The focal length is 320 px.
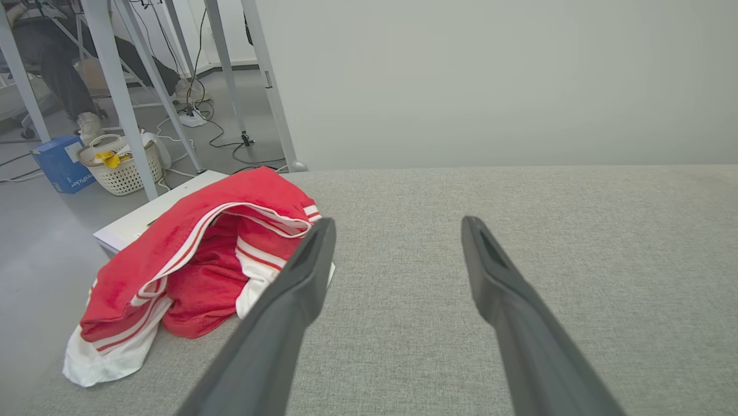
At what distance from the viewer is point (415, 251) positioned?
0.999 ft

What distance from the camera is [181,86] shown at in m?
1.849

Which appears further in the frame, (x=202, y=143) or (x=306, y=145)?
(x=202, y=143)

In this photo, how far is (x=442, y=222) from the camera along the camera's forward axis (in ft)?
1.115

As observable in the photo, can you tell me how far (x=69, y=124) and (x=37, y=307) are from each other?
1.373 meters

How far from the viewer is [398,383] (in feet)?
0.672

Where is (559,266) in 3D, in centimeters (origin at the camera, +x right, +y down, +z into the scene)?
(17.5, 5.3, 27.9)

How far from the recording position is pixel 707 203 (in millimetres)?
335

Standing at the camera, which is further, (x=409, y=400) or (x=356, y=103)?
(x=356, y=103)

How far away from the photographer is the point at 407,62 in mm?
568

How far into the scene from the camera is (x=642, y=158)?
23.37 inches

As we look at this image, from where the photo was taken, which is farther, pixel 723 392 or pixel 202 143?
pixel 202 143

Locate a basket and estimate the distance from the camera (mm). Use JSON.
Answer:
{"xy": [123, 169], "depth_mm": 1094}

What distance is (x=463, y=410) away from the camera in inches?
7.40

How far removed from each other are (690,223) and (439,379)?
1.092 ft

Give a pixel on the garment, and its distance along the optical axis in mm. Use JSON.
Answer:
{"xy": [192, 268], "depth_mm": 266}

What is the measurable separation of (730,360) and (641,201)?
20.8 centimetres

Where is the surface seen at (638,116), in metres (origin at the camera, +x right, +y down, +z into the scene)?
(0.506, -0.172, 0.553)

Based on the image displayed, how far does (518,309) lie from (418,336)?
17.1cm
